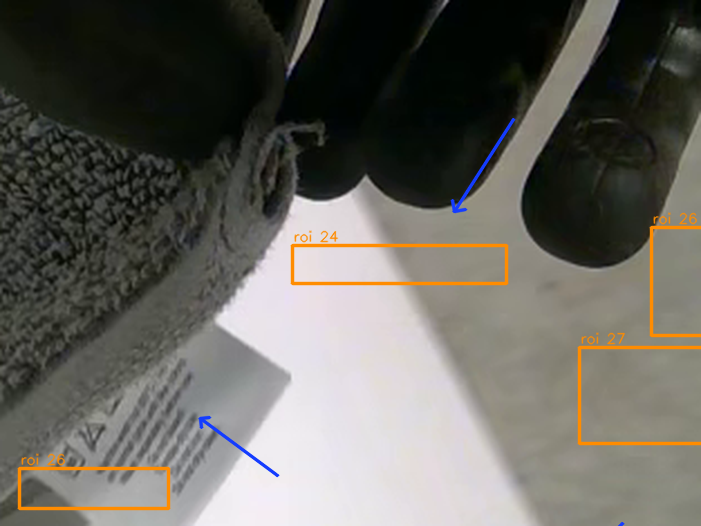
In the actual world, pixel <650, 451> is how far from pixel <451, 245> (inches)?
Best guess: 8.8 inches.

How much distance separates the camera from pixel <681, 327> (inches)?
Looks like 26.2 inches.

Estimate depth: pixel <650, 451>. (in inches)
I'd say 27.3 inches.

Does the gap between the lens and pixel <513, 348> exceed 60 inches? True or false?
false

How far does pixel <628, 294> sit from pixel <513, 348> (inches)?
Around 4.0 inches, point to point.

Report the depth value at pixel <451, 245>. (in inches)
Its depth is about 28.6 inches.

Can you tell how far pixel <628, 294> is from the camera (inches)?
Around 26.7 inches.

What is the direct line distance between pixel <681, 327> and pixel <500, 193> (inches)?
Roughly 6.6 inches in a straight line.

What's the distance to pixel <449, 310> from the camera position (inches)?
About 29.1 inches from the camera.

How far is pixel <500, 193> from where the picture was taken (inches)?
Estimated at 27.6 inches.

